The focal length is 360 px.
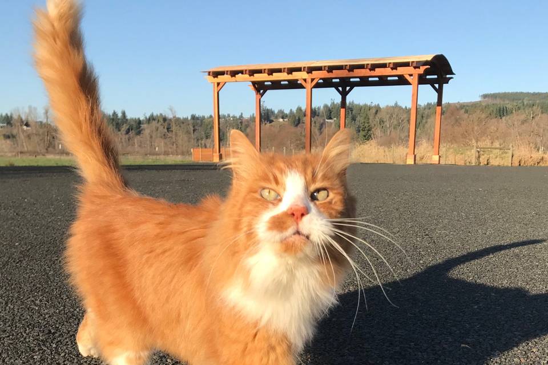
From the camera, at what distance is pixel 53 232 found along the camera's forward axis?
502 cm

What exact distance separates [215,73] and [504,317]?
18.7m

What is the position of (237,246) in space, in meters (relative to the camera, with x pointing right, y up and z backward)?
(-0.17, -0.29, -1.62)

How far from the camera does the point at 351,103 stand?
27141mm

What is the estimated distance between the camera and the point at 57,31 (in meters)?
2.34

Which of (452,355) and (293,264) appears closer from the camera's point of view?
(293,264)

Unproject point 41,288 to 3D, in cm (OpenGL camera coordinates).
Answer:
(-205, -94, -318)

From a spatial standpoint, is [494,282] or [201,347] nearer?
[201,347]

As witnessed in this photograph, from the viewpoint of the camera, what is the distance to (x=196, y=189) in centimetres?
915

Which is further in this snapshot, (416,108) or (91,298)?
(416,108)

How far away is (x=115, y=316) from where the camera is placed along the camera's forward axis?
79.4 inches

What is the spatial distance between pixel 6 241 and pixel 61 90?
325 centimetres

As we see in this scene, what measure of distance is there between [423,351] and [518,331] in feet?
2.61

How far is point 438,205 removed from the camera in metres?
7.27

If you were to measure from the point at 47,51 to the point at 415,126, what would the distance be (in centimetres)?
1807

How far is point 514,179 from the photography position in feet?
38.6

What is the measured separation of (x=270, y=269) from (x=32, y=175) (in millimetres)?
13957

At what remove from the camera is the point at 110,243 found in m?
2.06

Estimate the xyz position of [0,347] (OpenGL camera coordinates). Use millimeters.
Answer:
(-1746, -1054, -2299)

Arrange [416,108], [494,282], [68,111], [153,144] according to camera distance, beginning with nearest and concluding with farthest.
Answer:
[68,111]
[494,282]
[416,108]
[153,144]

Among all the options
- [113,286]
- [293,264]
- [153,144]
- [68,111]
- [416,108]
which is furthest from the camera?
[153,144]

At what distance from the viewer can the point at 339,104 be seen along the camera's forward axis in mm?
20812

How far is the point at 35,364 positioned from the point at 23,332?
0.47 metres
